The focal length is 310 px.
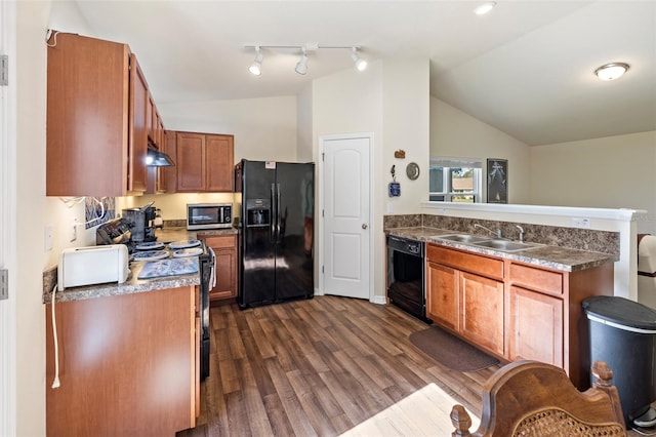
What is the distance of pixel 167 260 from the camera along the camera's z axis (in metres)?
2.12

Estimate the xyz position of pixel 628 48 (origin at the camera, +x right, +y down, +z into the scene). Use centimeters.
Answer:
(310, -175, 316)

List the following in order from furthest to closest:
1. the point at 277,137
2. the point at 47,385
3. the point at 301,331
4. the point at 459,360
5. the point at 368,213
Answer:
1. the point at 277,137
2. the point at 368,213
3. the point at 301,331
4. the point at 459,360
5. the point at 47,385

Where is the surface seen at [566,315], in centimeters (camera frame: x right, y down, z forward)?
(154, 63, 198)

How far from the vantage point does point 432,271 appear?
3.10 m

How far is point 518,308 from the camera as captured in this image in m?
2.29

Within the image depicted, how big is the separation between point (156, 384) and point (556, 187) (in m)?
6.70

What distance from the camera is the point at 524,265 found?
2232mm

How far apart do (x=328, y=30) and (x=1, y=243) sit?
274 cm

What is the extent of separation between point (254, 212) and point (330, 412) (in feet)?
7.78

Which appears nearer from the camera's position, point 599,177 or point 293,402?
point 293,402

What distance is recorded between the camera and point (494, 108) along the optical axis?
4.95m

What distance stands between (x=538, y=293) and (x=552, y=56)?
2.93 m

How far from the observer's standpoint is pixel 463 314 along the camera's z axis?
274 centimetres

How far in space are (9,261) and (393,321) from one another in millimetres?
3017

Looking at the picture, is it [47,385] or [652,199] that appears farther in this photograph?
[652,199]

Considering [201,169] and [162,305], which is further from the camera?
[201,169]

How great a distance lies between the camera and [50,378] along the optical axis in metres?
1.47

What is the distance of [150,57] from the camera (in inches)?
114

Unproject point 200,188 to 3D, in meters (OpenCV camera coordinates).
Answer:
(-1.72, -0.41, 4.12)

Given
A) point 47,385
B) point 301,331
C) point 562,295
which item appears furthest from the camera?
point 301,331

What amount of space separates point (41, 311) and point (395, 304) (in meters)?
3.23

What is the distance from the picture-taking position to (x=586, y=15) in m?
2.94
